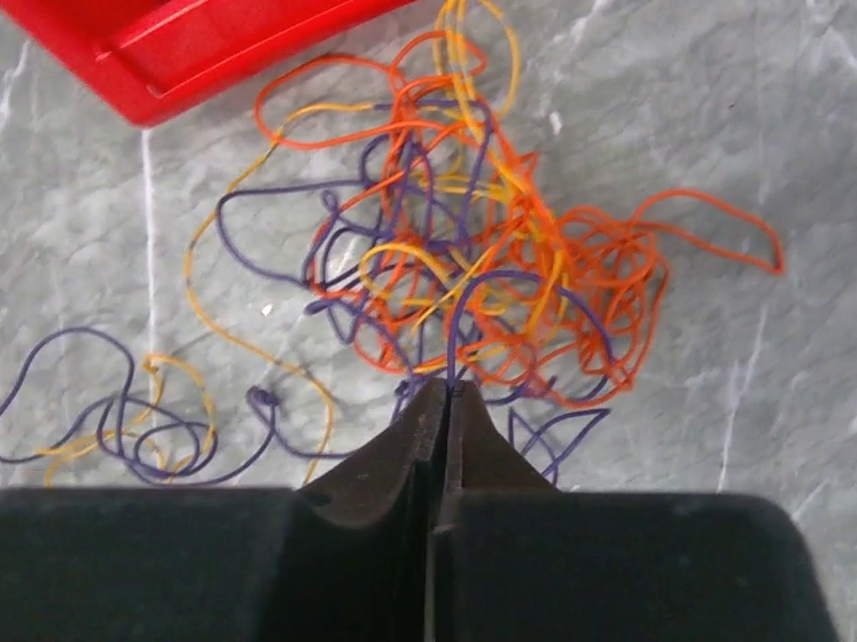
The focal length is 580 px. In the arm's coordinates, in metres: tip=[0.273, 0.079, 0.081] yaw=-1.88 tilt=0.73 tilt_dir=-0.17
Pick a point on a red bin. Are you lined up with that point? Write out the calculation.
Red bin: at (156, 52)
Where the gripper would land if lowered straight down: (482, 340)
Gap right in the image ≈ -0.094 m
Gap up in the image ≈ 0.094 m
Image right, in the arm's axes = (cos(yaw), sin(yaw)) = (cos(-1.88), sin(-1.88)) = (-0.304, -0.953)
Image up, in the arm's axes = (-sin(yaw), cos(yaw)) = (0.953, -0.304)
Move = gap right × image right + gap up × image up = -0.094 × (-0.304, -0.953) + 0.094 × (0.953, -0.304) = (0.118, 0.061) m
Target = tip + move = (0.273, 0.079) + (0.118, 0.061) = (0.391, 0.140) m
Distance to move = √(0.118² + 0.061²) = 0.133 m
Lined up (within 0.02 m)? 0.133 ≥ 0.02, so no
